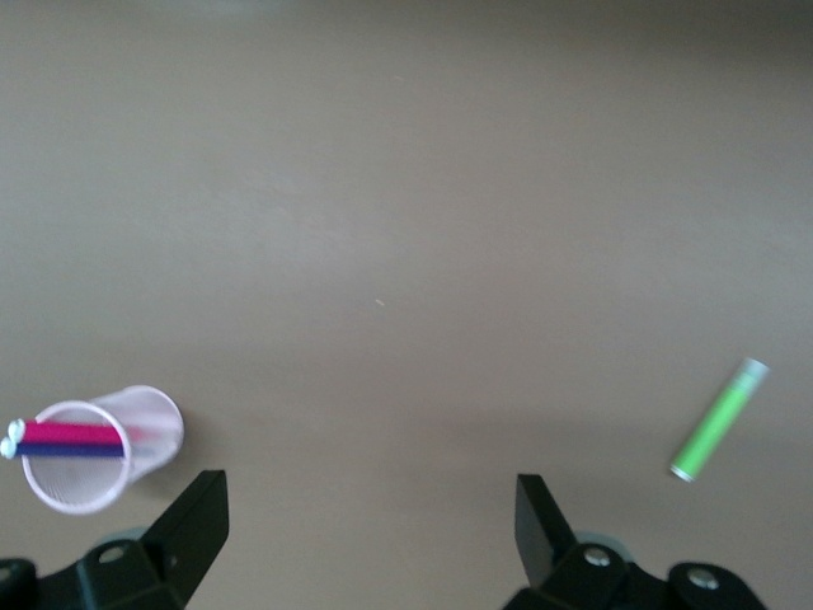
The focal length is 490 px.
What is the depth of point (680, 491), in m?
0.47
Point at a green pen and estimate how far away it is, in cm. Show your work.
Pixel: (750, 375)
Edges: (678, 477), (758, 362)
Apparent size = sqrt((758 - 678)^2 + (477 - 362)^2) = 140 px
Real size ≈ 13.3 cm
Depth = focal length * real size / apparent size = 490 * 13.3 / 140 = 46.5 cm
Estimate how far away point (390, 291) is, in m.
0.48
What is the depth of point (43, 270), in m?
0.50
